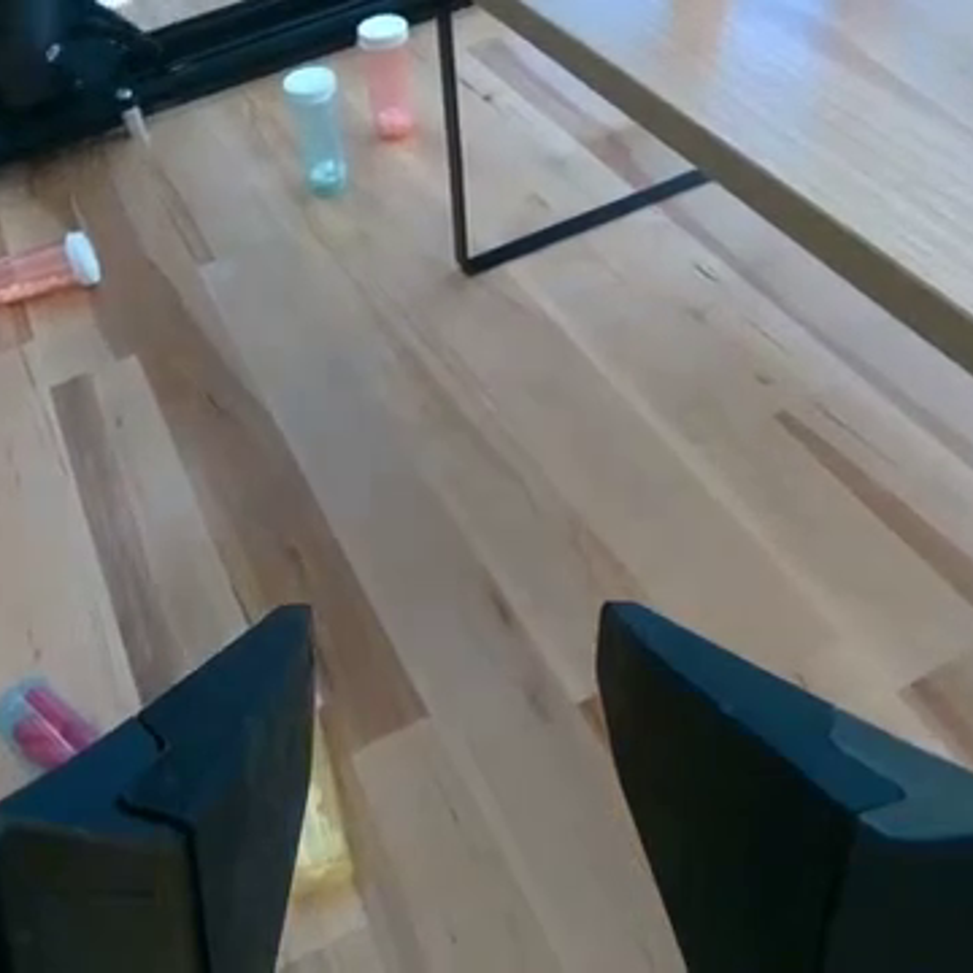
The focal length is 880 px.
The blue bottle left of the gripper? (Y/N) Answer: Y
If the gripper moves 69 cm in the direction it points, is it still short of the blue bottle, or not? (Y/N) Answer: N
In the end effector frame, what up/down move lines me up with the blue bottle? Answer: up 9.2 cm
